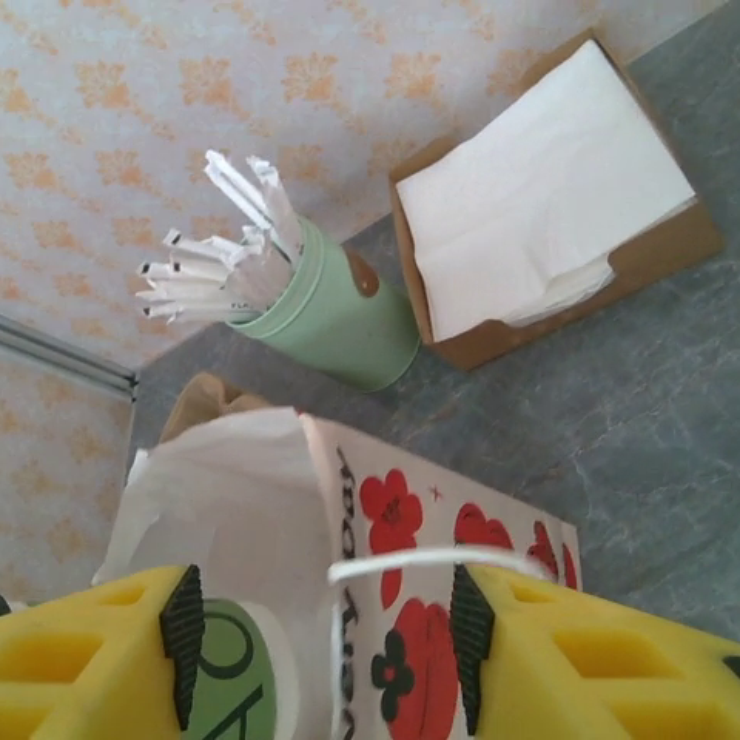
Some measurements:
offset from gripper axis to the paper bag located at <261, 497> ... 1.3 in to the left; 4.9 in down
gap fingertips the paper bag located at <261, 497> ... 8.7 in
